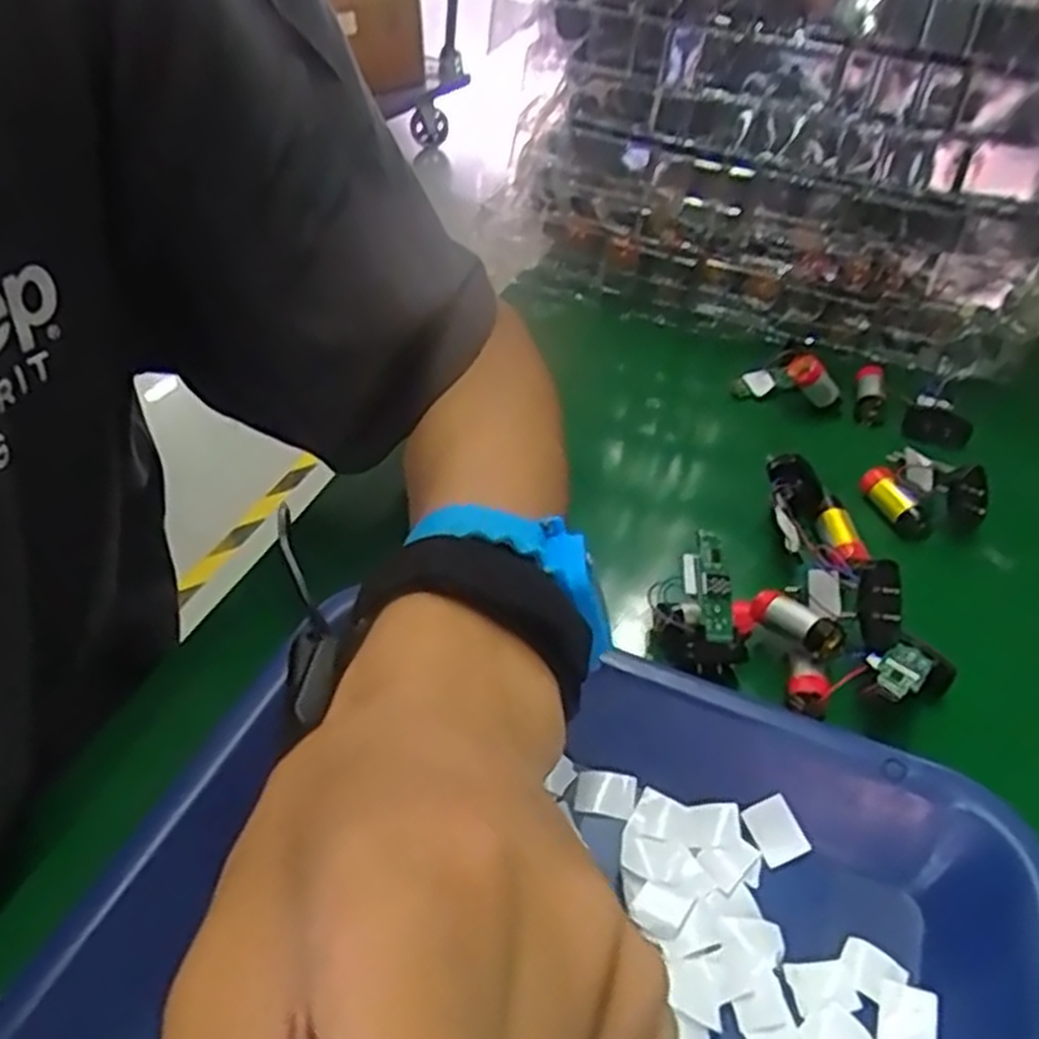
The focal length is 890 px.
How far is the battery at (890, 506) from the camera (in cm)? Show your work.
Opposite edges: (867, 470), (925, 536)
Physical size ≈ 4.1 cm
Size in the image = √((925 − 867)² + (536 − 470)²) = 88 px
Depth = focal length × physical size / size in the image = 890 × 4.1 / 88 = 41.5 cm
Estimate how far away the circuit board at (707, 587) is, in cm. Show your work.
Opposite edges: (700, 529), (713, 643)
Physical size ≈ 4.4 cm
Size in the image = √((713 − 700)² + (643 − 529)²) = 115 px
Depth = focal length × physical size / size in the image = 890 × 4.4 / 115 = 34.1 cm
